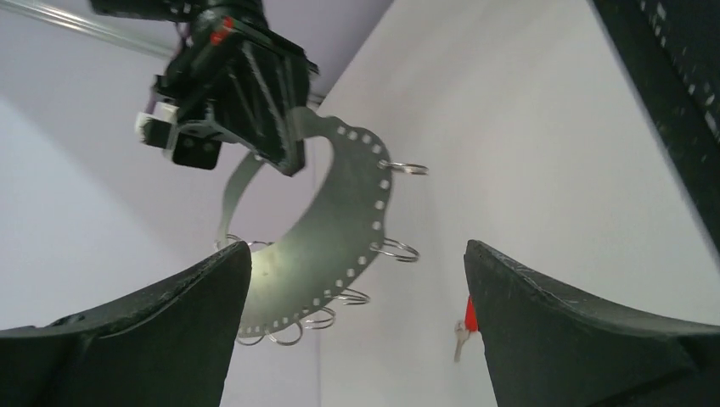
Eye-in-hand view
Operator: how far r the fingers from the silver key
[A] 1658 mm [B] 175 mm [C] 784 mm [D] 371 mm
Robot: [D]
